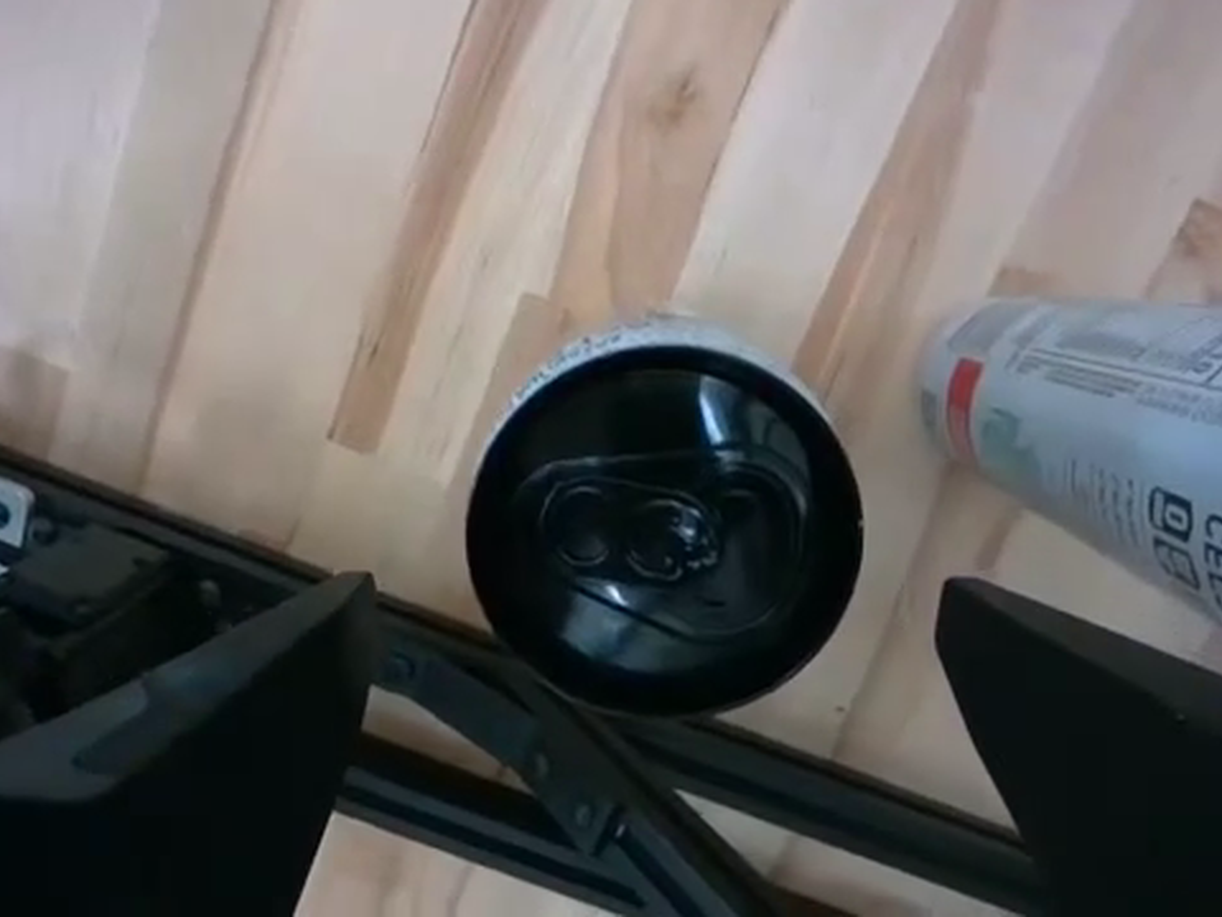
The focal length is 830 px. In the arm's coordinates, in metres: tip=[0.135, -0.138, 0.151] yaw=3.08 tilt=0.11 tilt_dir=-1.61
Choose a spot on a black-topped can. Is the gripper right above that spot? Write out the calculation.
Black-topped can: pixel (665, 520)
Spot straight below the gripper: (657, 592)
Gap right in the image ≈ 0.000 m
Gap up in the image ≈ 0.010 m
Image right, in the arm's axes = (cos(yaw), sin(yaw)) = (cos(3.08), sin(3.08)) = (-0.998, 0.062)
Image up, in the arm's axes = (-sin(yaw), cos(yaw)) = (-0.062, -0.998)
Move = gap right × image right + gap up × image up = 0.000 × (-0.998, 0.062) + 0.010 × (-0.062, -0.998) = (-0.001, -0.010) m
New position = tip + move = (0.135, -0.138) + (-0.001, -0.010) = (0.134, -0.148) m
Distance to move = √((-0.001)² + (-0.010)²) = 0.010 m
Lined up (within 0.02 m)? 0.010 < 0.02, so yes
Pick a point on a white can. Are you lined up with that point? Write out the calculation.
White can: pixel (1190, 472)
Spot straight below the gripper: (657, 592)
Gap right in the image ≈ 0.087 m
Gap up in the image ≈ 0.011 m
Image right, in the arm's axes = (cos(yaw), sin(yaw)) = (cos(3.08), sin(3.08)) = (-0.998, 0.062)
Image up, in the arm's axes = (-sin(yaw), cos(yaw)) = (-0.062, -0.998)
Move = gap right × image right + gap up × image up = 0.087 × (-0.998, 0.062) + 0.011 × (-0.062, -0.998) = (-0.088, -0.006) m
New position = tip + move = (0.135, -0.138) + (-0.088, -0.006) = (0.047, -0.144) m
Distance to move = √((-0.088)² + (-0.006)²) = 0.088 m
Lined up (within 0.02 m)? 0.088 ≥ 0.02, so no
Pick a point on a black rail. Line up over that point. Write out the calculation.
Black rail: pixel (604, 762)
Spot straight below the gripper: (657, 592)
Gap right in the image ≈ -0.007 m
Gap up in the image ≈ -0.096 m
Image right, in the arm's axes = (cos(yaw), sin(yaw)) = (cos(3.08), sin(3.08)) = (-0.998, 0.062)
Image up, in the arm's axes = (-sin(yaw), cos(yaw)) = (-0.062, -0.998)
Move = gap right × image right + gap up × image up = -0.007 × (-0.998, 0.062) + (-0.096) × (-0.062, -0.998) = (0.013, 0.095) m
New position = tip + move = (0.135, -0.138) + (0.013, 0.095) = (0.148, -0.043) m
Distance to move = √(0.013² + 0.095²) = 0.096 m
Lined up before the move (within 0.02 m)? 0.096 ≥ 0.02, so no
